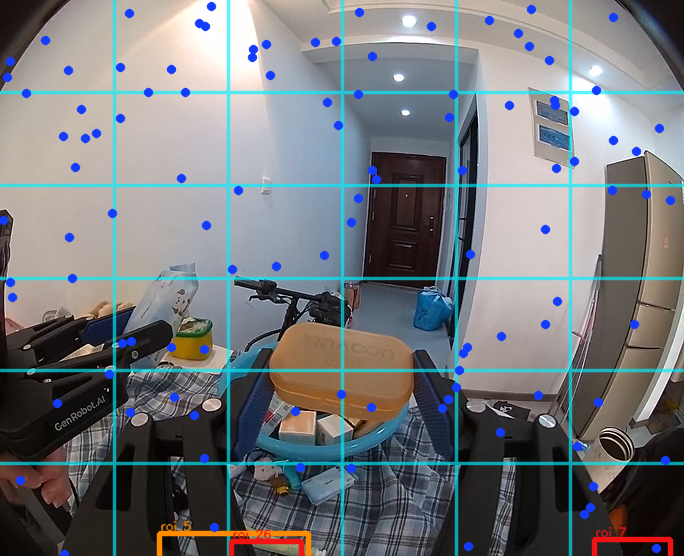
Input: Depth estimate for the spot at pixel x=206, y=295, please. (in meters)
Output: ~1.085 m.
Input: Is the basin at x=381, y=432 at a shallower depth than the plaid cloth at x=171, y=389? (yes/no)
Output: Yes.
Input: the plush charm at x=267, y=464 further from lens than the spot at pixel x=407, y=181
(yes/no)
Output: No.
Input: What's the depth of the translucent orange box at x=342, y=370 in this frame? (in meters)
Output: ~0.100 m.
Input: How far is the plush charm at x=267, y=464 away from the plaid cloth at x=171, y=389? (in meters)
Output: ~0.320 m.
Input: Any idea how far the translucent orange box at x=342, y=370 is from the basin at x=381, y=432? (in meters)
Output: ~0.301 m.
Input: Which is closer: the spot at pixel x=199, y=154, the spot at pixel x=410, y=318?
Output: The spot at pixel x=199, y=154.
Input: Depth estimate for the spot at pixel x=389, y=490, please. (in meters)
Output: ~0.292 m.
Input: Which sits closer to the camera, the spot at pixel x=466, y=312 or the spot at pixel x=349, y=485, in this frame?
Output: The spot at pixel x=349, y=485.
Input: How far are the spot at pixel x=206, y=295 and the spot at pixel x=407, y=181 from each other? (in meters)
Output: ~3.560 m.
